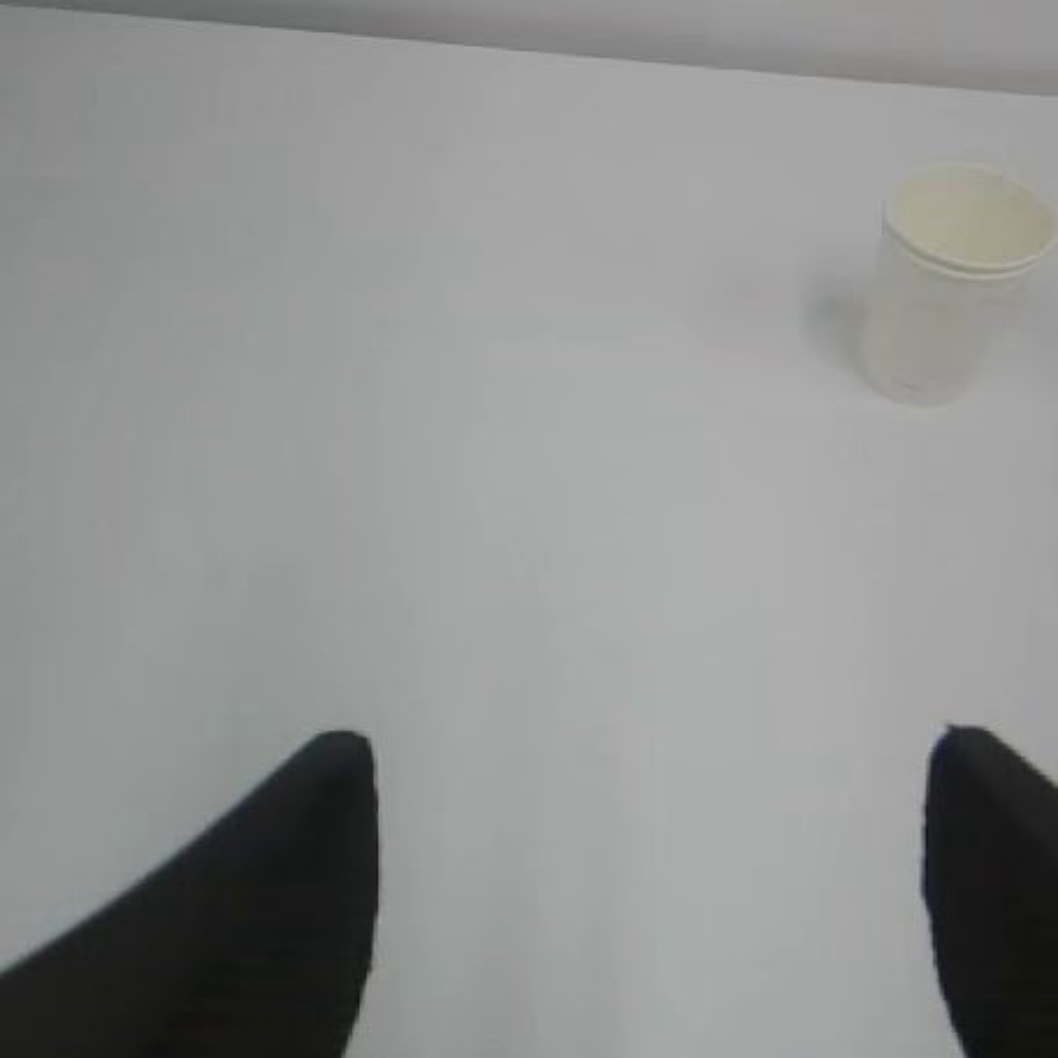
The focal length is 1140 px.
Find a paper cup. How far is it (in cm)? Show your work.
Position in the image: (968, 233)
Edges: (875, 386), (998, 173)
Apparent size = √((998 - 875)² + (386 - 173)²) = 246 px
Actual size ≈ 10.4 cm
Depth = focal length × actual size / apparent size = 1140 × 10.4 / 246 = 48.2 cm
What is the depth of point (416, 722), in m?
0.40
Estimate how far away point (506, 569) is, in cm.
44.1
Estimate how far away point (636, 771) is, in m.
0.39
